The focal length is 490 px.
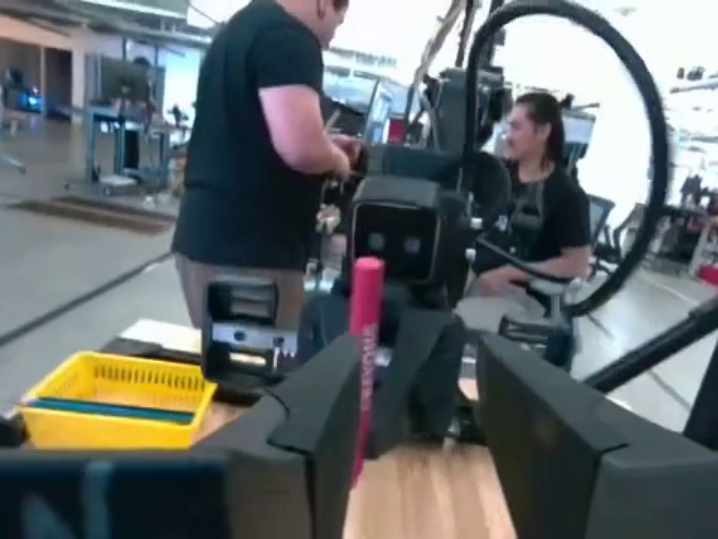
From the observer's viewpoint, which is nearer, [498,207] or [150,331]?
[498,207]

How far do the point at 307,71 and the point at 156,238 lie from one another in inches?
136.28

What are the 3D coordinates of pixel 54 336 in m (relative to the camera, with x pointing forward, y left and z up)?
(2.372, 1.454, -0.319)

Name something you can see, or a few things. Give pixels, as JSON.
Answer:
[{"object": "crayon", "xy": [367, 352]}]

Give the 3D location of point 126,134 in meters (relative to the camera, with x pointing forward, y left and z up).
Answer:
(4.927, 2.310, 1.347)

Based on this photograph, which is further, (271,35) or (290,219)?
(290,219)

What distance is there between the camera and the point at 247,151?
3.529 feet

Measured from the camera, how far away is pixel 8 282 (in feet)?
9.38

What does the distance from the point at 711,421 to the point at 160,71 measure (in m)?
5.28

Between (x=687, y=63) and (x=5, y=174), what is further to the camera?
(x=5, y=174)

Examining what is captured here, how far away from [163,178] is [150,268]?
78.52 inches

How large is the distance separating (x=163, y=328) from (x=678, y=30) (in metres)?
5.26

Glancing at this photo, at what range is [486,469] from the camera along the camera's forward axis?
1.724 ft

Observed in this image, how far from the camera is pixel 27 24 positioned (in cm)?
456.4

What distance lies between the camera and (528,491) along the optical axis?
2.97 inches

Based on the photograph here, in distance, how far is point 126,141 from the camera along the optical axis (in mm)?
4944

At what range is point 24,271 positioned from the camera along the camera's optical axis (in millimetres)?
3035

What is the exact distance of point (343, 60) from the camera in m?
4.57
